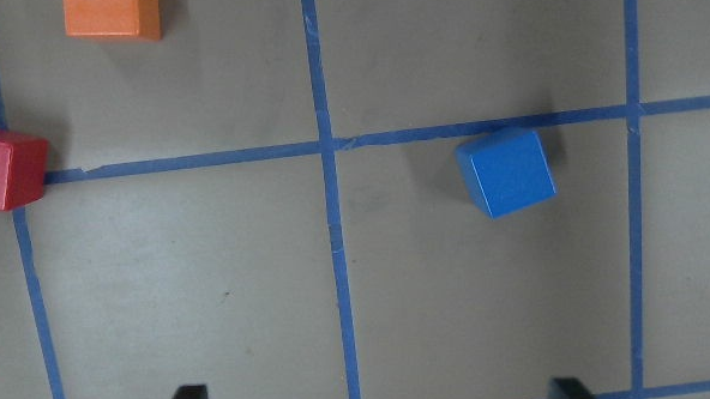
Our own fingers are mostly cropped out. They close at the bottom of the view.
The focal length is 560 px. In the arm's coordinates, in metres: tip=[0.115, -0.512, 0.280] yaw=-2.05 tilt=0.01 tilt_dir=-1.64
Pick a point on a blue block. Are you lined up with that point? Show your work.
Blue block: pixel (503, 165)
Where the gripper would land: (347, 227)
Gap right in the image ≈ 0.107 m
Gap up in the image ≈ 0.050 m
Image right, in the arm's axes = (cos(yaw), sin(yaw)) = (cos(-2.05), sin(-2.05)) = (-0.461, -0.887)
Image up, in the arm's axes = (-sin(yaw), cos(yaw)) = (0.887, -0.461)
Move = gap right * image right + gap up * image up = 0.107 * (-0.461, -0.887) + 0.050 * (0.887, -0.461) = (-0.005, -0.118) m
New position = tip + move = (0.115, -0.512) + (-0.005, -0.118) = (0.110, -0.630) m
Distance to move = sqrt((-0.005)^2 + (-0.118)^2) = 0.118 m
Lined up (within 0.02 m)? 0.118 >= 0.02, so no
